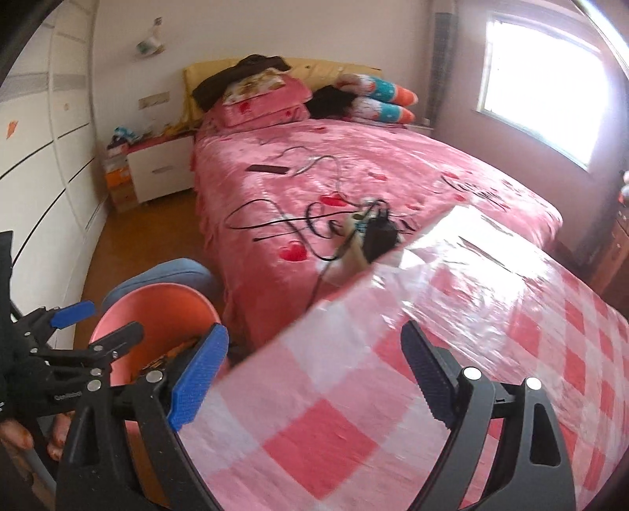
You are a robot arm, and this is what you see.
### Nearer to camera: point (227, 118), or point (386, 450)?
point (386, 450)

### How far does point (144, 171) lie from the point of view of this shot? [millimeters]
1275

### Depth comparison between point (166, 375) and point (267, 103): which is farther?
point (267, 103)

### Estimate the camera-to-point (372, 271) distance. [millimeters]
224

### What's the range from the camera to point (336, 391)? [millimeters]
148

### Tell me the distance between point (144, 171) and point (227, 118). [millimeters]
700

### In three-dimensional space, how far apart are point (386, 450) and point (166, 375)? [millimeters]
137

